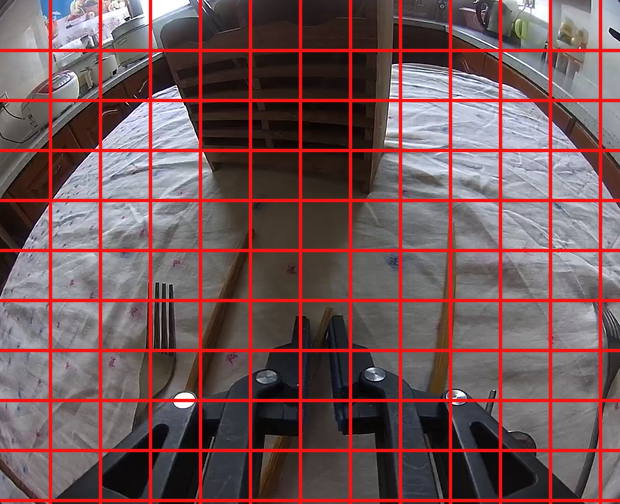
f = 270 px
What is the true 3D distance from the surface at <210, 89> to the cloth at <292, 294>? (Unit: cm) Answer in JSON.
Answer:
{"estimate_cm": 14.8}
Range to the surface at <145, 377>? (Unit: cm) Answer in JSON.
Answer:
{"estimate_cm": 11.5}
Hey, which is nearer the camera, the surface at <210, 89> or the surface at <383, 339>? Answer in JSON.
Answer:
{"estimate": "surface at <383, 339>"}
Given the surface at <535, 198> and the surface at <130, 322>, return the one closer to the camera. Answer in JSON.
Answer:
{"estimate": "surface at <130, 322>"}
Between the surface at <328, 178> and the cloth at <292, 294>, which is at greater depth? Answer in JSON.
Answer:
{"estimate": "surface at <328, 178>"}
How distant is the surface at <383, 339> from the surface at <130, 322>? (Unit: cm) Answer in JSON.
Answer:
{"estimate_cm": 14.7}
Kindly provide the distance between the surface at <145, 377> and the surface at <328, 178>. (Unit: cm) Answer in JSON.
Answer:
{"estimate_cm": 17.7}
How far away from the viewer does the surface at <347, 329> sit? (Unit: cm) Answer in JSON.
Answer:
{"estimate_cm": 12.5}
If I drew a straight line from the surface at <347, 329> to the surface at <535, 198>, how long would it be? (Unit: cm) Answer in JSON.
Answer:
{"estimate_cm": 19.3}
